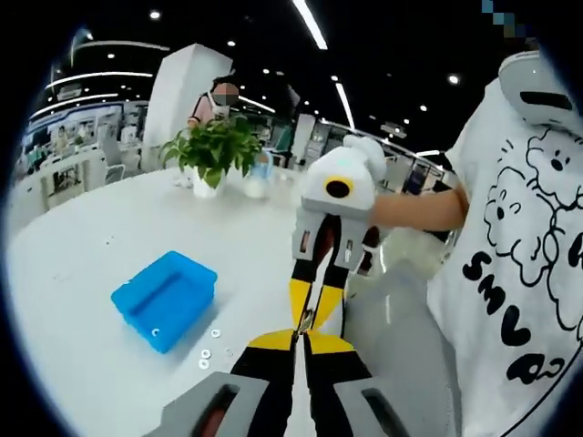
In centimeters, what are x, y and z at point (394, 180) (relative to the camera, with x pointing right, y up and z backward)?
(300.9, 183.3, -560.3)

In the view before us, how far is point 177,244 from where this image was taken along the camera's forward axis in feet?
1.353

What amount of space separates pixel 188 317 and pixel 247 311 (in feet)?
0.367

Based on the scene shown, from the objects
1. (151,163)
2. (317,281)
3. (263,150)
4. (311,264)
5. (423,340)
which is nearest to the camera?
(311,264)

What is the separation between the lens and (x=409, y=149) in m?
5.181

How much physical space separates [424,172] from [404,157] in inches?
31.88

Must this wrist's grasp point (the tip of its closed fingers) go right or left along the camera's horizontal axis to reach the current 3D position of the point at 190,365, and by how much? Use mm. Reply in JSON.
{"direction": "left", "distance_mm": 164}

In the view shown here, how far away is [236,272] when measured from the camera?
0.401m

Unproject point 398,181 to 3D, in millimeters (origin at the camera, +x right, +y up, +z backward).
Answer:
(3102, 1787, -5520)

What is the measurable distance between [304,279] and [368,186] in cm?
10.8

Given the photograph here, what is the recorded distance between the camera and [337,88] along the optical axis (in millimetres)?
3176

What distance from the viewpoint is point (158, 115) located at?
1897 mm

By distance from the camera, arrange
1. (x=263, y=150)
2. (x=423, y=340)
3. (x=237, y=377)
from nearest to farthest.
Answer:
1. (x=237, y=377)
2. (x=423, y=340)
3. (x=263, y=150)

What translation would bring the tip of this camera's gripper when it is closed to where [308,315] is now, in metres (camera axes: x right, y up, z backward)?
(0.002, -0.021, -0.067)

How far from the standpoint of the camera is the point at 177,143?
0.546m

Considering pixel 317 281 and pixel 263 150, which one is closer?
pixel 317 281

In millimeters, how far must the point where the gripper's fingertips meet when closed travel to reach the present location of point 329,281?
69

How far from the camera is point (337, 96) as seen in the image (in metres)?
3.548

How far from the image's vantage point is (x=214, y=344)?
0.241 metres

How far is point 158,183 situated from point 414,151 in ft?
22.124

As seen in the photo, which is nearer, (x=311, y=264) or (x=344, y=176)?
(x=344, y=176)

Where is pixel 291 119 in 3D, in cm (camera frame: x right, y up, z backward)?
(-13.5, 133.4, -190.1)

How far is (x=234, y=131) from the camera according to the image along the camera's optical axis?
61.3 centimetres

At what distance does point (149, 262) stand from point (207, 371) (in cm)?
27.9

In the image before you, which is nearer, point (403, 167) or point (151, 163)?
point (151, 163)

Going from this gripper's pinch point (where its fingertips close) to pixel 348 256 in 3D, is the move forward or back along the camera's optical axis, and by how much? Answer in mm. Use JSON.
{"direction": "forward", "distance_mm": 76}

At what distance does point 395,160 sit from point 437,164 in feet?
4.675
